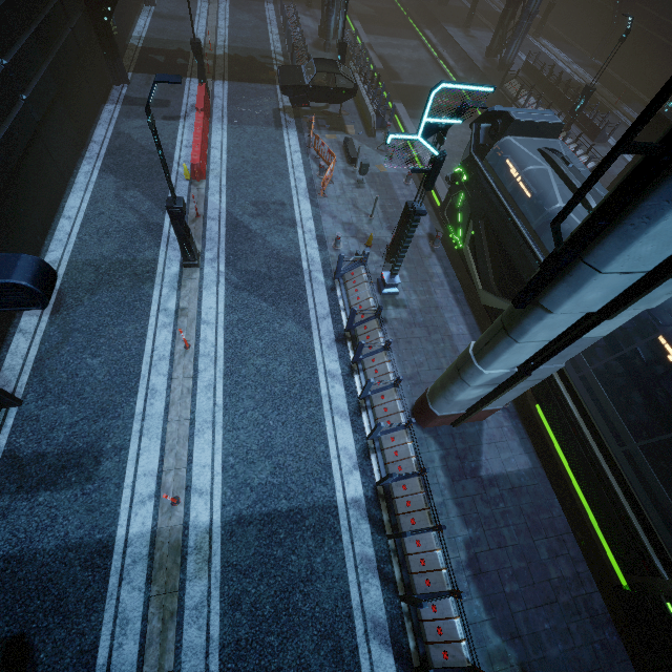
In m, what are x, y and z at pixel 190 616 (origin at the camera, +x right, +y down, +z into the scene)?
(-3.02, 5.83, 6.97)

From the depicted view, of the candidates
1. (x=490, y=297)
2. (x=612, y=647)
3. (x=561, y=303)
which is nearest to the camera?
(x=561, y=303)

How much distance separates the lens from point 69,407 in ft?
28.9

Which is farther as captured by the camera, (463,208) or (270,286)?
(463,208)

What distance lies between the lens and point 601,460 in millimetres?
8008

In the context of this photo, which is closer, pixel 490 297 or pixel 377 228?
pixel 490 297

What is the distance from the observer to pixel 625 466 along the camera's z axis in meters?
7.41

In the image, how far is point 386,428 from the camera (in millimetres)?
9203

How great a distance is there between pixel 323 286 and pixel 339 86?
11.7 meters

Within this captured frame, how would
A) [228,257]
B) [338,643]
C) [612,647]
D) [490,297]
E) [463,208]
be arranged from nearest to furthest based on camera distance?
[338,643]
[612,647]
[490,297]
[228,257]
[463,208]

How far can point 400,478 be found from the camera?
27.8 ft

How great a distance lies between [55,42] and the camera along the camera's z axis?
12758 mm

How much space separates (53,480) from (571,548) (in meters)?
12.9

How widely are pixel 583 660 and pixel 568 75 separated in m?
38.6

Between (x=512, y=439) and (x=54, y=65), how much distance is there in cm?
2047

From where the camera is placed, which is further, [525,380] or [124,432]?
[124,432]

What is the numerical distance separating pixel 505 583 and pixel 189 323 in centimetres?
1102

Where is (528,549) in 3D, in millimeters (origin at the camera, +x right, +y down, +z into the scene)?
(4874, 5405, 8500)

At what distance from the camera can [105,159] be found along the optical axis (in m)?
14.3

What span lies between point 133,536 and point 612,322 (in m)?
10.6

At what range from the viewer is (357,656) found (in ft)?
22.9

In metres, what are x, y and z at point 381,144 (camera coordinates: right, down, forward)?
(2.39, -10.04, 17.61)

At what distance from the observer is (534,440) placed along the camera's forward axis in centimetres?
1112
